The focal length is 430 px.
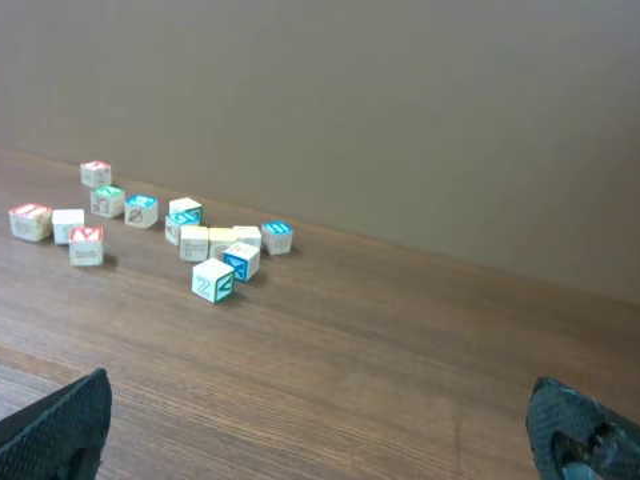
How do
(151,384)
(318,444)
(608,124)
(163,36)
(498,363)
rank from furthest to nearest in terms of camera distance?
(163,36)
(608,124)
(498,363)
(151,384)
(318,444)

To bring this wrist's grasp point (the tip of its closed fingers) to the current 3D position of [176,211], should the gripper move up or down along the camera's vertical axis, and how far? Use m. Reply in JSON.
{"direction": "up", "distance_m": 0.071}

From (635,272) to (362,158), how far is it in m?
0.408

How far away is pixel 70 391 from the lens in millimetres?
82

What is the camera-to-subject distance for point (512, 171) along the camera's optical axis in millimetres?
568

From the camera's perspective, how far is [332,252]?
0.577m

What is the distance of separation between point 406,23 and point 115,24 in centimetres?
39.8

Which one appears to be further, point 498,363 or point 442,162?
point 442,162

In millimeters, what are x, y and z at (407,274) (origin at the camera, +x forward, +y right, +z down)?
(563, 114, 44)

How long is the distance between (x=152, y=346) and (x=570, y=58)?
0.550 m

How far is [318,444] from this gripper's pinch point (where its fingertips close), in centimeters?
23.9

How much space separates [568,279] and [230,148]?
52.3 cm

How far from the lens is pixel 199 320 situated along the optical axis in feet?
1.322

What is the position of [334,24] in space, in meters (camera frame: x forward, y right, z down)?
(0.542, 0.018, -0.272)

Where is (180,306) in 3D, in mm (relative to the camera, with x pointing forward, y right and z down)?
(418, -135, 64)

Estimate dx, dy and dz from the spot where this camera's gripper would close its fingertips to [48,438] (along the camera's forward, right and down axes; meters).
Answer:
(-0.022, -0.046, -0.001)

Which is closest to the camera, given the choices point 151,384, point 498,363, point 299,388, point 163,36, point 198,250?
point 151,384

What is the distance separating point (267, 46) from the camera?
22.38 inches

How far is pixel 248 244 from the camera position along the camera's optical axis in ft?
1.669

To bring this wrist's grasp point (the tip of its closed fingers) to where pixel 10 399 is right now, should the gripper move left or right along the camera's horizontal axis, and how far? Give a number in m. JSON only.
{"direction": "left", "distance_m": 0.212}

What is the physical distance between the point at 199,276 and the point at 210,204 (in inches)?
9.87

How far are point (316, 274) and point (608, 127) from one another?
40.0 centimetres

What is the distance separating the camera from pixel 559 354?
460mm

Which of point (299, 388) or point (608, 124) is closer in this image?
point (299, 388)

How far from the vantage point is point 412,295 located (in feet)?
1.693

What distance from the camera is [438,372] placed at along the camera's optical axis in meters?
0.399

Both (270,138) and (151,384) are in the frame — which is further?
(270,138)
